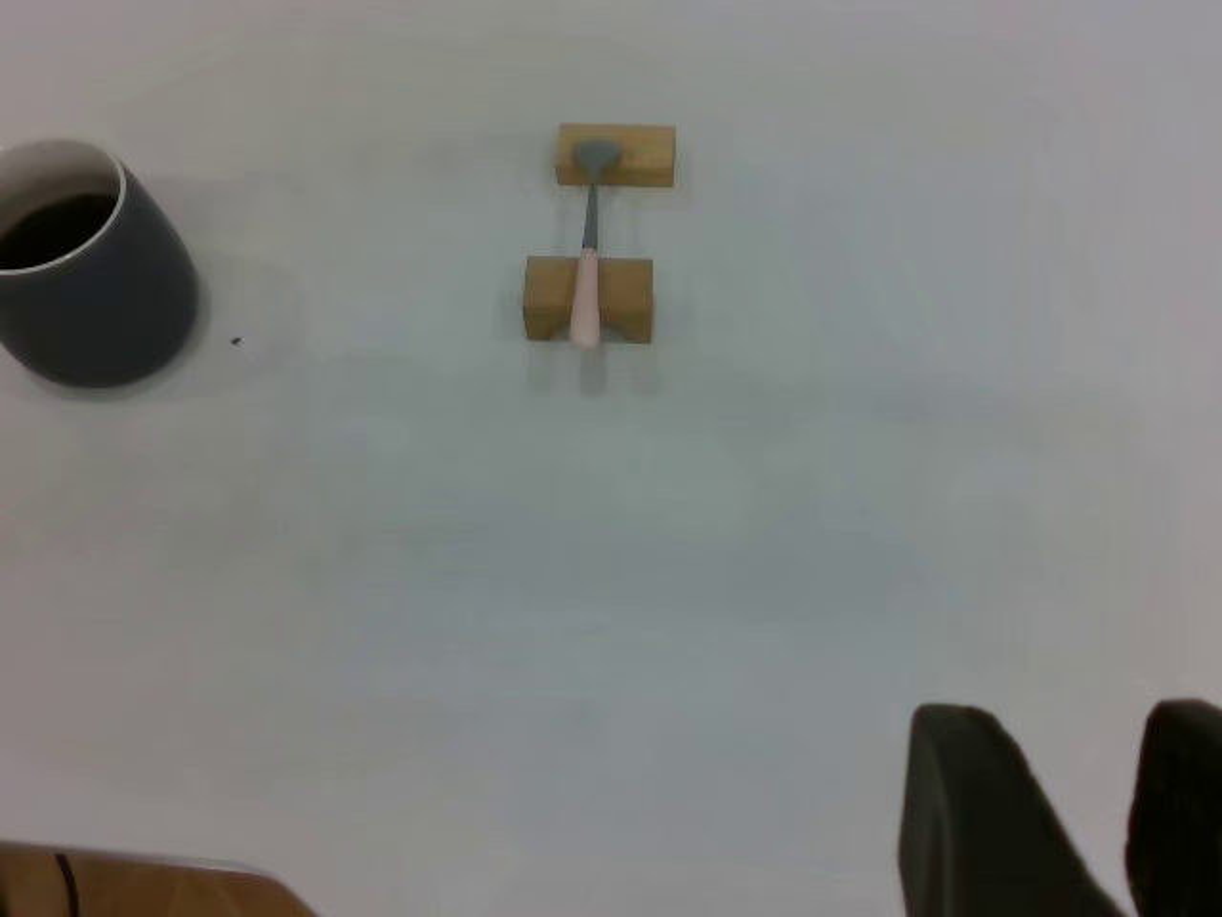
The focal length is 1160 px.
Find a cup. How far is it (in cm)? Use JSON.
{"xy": [100, 287], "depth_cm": 50.1}
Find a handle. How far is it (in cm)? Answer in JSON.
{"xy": [587, 323], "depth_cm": 53.0}
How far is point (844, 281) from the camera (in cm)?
57.0
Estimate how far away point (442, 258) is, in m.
0.583
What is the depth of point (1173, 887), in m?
0.121
